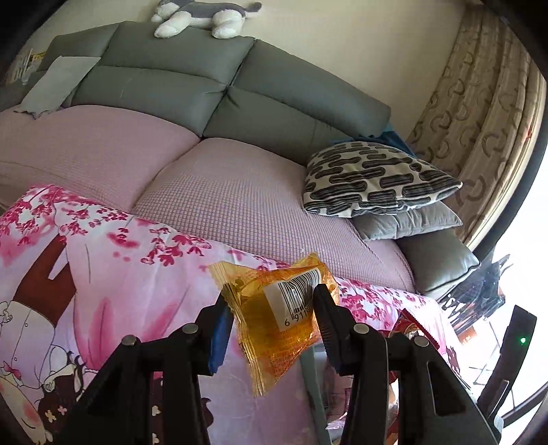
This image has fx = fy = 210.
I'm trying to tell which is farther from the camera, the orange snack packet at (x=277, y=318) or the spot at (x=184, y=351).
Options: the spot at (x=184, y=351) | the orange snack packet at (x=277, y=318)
the orange snack packet at (x=277, y=318)

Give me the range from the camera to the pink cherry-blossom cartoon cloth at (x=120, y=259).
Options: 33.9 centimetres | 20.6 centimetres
20.6 centimetres

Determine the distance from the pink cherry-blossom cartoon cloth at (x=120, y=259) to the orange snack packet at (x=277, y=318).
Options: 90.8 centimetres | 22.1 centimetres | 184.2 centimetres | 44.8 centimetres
22.1 centimetres

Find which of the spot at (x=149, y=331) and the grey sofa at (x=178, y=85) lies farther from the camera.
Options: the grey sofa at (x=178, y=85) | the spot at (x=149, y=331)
the grey sofa at (x=178, y=85)

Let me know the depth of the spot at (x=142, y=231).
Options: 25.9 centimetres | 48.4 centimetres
25.9 centimetres

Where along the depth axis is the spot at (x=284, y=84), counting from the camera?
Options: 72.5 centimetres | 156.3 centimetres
72.5 centimetres

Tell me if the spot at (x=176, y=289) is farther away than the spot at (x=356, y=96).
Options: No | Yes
No

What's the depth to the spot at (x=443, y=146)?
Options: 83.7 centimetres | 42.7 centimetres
83.7 centimetres

